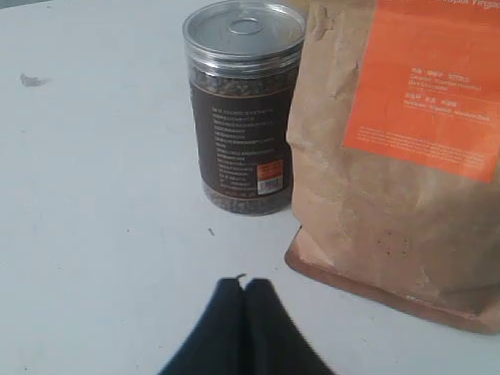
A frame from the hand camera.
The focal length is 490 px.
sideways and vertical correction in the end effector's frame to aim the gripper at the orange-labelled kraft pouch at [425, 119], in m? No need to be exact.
The gripper should go 0.08 metres right and 0.02 metres up.
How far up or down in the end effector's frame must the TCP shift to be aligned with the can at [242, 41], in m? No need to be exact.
The up/down move of the end effector in its own frame that lines it up with the can at [242, 41] is 0.05 metres up.
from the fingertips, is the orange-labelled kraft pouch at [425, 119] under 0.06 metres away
no
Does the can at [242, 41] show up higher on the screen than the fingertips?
Yes.
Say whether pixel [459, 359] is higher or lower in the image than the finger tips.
Pixel [459, 359] is lower in the image.
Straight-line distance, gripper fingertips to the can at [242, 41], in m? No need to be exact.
It's 0.19 metres.
